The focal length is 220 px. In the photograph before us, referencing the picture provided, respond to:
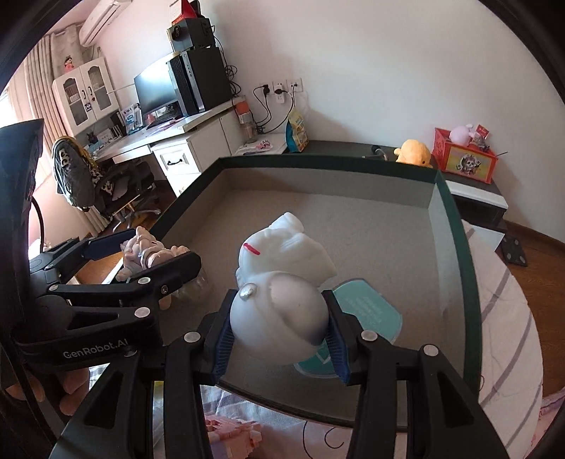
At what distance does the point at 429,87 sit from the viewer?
0.67 m

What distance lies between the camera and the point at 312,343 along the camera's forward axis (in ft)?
0.28

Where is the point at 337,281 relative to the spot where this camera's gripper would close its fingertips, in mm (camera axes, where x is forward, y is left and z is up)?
(49, -49, 3)

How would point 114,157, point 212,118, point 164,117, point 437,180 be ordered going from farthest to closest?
point 164,117 > point 114,157 > point 212,118 > point 437,180

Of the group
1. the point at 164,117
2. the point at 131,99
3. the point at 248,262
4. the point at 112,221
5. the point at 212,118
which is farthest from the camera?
the point at 112,221

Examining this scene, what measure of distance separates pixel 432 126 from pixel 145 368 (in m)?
1.32

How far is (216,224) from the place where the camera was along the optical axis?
0.26 metres

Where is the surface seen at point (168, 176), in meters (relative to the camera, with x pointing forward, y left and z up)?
(1.067, 0.611, 0.369)

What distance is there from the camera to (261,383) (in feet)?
0.43

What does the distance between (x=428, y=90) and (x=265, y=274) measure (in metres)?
1.23

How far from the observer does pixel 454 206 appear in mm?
141

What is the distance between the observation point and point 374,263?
183mm

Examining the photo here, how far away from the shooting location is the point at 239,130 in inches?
45.05

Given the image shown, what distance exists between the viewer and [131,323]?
67 millimetres

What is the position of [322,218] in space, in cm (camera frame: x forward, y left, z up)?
(23.5, -4.9, 2.6)

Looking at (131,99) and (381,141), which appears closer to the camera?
(381,141)

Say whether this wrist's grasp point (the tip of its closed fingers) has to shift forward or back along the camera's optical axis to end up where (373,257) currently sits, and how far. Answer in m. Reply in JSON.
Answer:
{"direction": "forward", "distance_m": 0.059}

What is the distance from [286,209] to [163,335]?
19.1cm

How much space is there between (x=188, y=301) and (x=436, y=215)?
263 mm

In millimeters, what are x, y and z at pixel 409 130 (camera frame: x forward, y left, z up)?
(896, -704, 598)

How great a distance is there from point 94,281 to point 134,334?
75.72 inches

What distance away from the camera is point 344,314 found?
0.09 m

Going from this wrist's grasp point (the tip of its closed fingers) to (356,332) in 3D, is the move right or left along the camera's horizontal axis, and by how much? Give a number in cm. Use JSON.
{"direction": "right", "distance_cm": 3.0}

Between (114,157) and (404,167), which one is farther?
(114,157)

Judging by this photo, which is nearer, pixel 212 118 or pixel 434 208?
pixel 434 208

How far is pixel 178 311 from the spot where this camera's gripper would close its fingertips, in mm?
113

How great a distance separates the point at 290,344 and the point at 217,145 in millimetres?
1134
